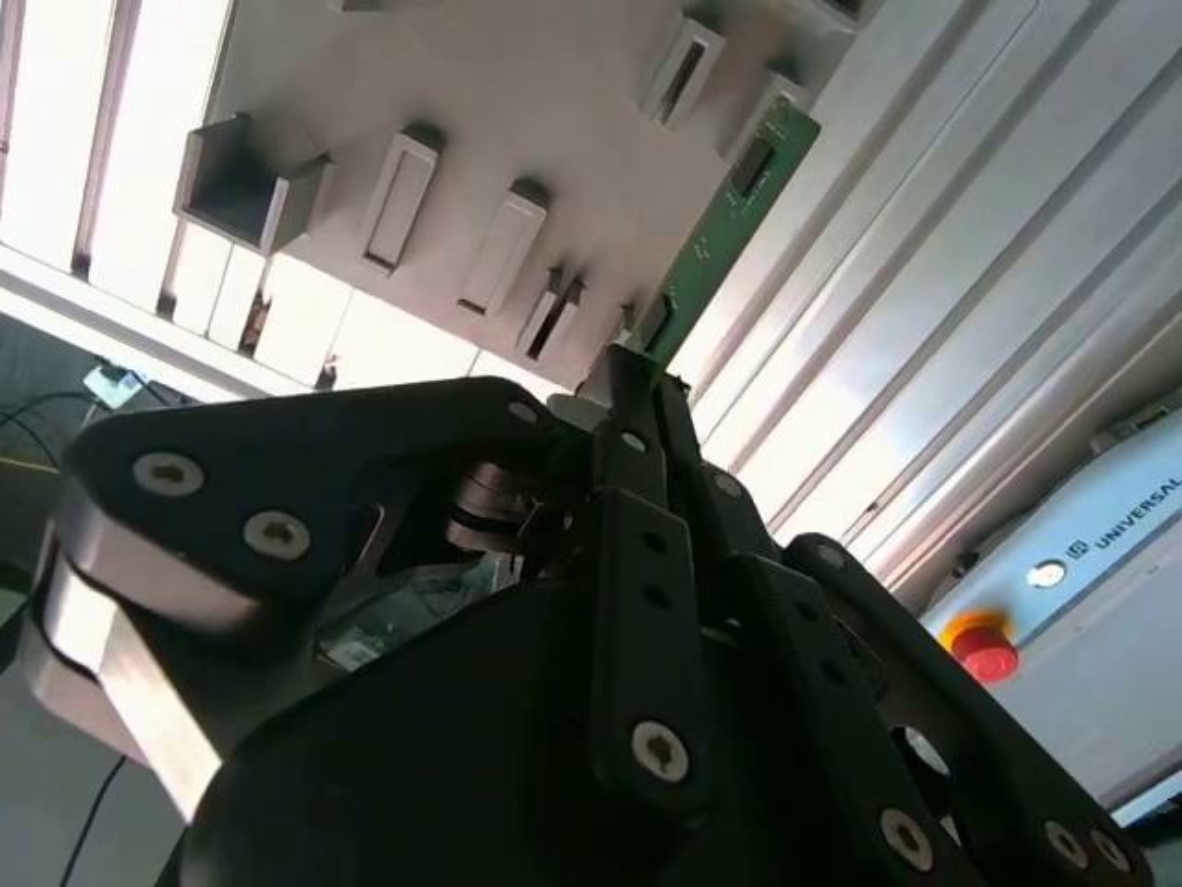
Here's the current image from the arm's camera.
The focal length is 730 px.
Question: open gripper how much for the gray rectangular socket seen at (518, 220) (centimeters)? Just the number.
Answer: 1.9

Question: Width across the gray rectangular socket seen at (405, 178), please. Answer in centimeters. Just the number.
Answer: 1.8

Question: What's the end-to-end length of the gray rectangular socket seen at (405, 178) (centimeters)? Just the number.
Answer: 5.6

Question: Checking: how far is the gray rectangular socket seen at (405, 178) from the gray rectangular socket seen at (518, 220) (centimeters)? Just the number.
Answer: 4.8

